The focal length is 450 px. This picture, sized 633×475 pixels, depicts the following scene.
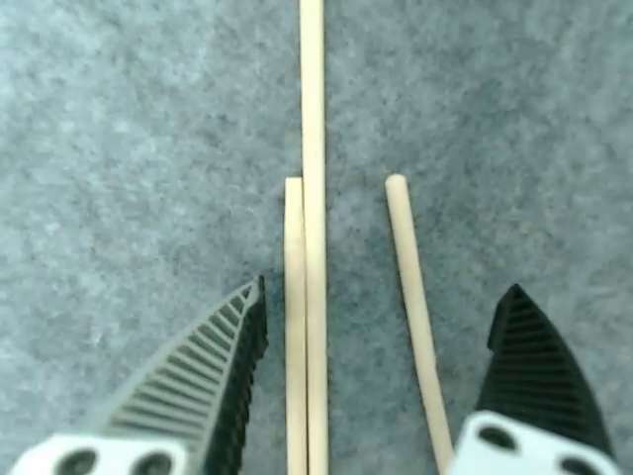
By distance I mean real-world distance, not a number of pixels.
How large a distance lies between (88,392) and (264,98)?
0.10 meters

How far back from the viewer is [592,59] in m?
0.13

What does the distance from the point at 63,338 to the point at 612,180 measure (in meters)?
0.17

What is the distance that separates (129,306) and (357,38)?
0.10 metres

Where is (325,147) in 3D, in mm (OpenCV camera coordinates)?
(5, -24, 125)

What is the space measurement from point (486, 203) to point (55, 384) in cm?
13.4

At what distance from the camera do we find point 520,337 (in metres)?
0.10

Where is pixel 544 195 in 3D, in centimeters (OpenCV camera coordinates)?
(7.0, -1.2, 13.4)

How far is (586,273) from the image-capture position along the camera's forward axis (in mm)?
141

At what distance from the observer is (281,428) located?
13.7cm

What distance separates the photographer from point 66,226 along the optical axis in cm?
12.0

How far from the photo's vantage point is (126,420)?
8.3 centimetres

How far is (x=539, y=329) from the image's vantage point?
0.337ft

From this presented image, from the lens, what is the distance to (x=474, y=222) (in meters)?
0.13

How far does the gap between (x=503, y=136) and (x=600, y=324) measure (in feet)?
0.23

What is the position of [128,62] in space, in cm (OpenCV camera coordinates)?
(-4.5, -4.3, 11.4)

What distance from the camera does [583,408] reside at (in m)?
0.08

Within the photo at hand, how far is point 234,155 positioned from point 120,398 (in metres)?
0.07
